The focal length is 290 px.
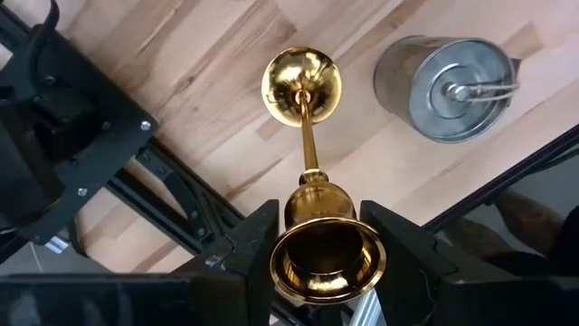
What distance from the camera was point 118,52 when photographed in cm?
27.0

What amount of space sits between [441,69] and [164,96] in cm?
24.7

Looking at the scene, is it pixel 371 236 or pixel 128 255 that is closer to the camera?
pixel 371 236

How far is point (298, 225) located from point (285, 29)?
23.4 cm

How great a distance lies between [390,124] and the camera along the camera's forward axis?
0.31m

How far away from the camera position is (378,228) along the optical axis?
83 millimetres

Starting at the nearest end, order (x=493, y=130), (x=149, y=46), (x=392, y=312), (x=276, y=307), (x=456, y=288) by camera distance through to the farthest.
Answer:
(x=456, y=288), (x=392, y=312), (x=149, y=46), (x=493, y=130), (x=276, y=307)

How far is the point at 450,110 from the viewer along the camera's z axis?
8.48 inches

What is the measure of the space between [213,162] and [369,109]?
6.92 inches

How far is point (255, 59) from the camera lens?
27.9cm

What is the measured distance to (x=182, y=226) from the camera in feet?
1.07

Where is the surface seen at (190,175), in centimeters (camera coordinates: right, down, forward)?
(-11.0, 1.0, 31.7)

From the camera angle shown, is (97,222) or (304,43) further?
(97,222)

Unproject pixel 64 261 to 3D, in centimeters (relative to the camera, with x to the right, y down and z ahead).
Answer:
(-27.5, 11.5, 35.0)

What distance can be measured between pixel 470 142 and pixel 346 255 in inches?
11.99

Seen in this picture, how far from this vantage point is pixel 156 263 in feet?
1.22

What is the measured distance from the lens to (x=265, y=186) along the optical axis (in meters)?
0.34

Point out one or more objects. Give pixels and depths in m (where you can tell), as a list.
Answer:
- brass candlestick holder [308,163]
- lidded candle tin [450,86]: 0.211 m
- brass candle stick holder [311,196]: 0.097 m
